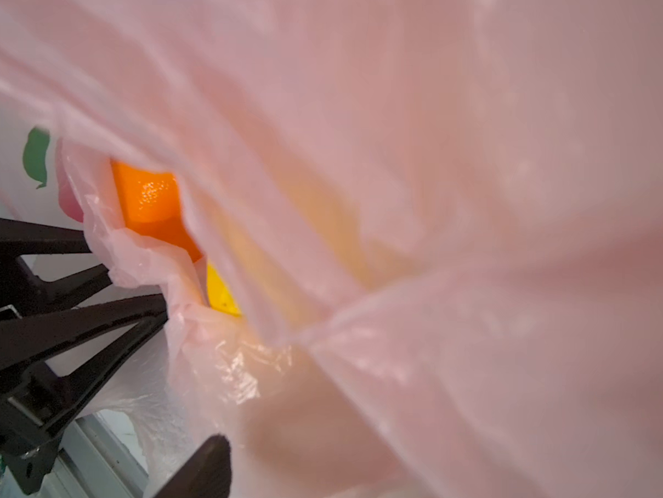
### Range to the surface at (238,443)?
That's 0.129 m.

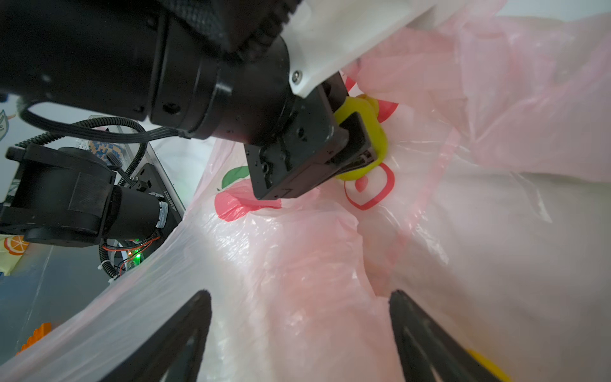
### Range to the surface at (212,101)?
That's 0.089 m.

